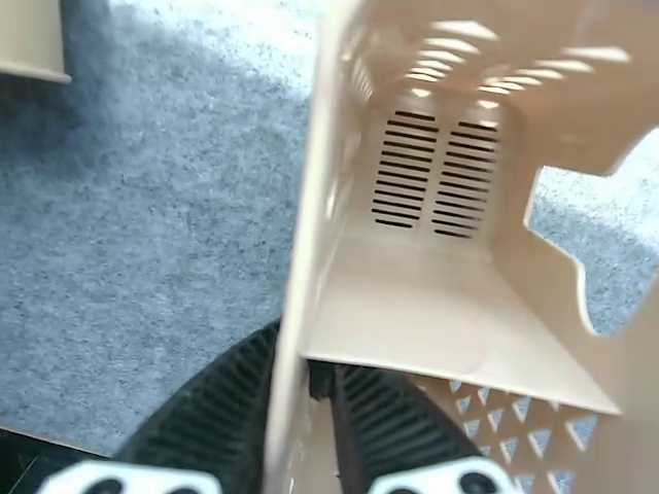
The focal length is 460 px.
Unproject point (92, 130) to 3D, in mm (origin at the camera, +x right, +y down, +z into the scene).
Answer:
(-104, -49, 195)

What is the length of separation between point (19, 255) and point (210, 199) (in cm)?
9.8

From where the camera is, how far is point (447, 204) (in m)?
0.204

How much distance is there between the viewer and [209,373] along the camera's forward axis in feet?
0.329

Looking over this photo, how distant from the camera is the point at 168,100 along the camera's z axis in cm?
19.0

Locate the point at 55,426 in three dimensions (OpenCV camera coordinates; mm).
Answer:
(-165, 103, 268)

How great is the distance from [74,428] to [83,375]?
4.2cm

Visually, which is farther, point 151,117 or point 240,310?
point 240,310

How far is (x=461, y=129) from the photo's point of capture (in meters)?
0.195

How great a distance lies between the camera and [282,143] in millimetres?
197

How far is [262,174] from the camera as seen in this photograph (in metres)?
0.203

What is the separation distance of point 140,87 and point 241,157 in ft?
0.155

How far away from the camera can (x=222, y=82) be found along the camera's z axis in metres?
0.187

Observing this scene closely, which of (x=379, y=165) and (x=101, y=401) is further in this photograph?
(x=101, y=401)

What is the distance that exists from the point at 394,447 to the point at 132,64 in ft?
0.568

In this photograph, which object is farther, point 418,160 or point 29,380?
point 29,380

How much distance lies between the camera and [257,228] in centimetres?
21.4

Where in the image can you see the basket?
[444,309]
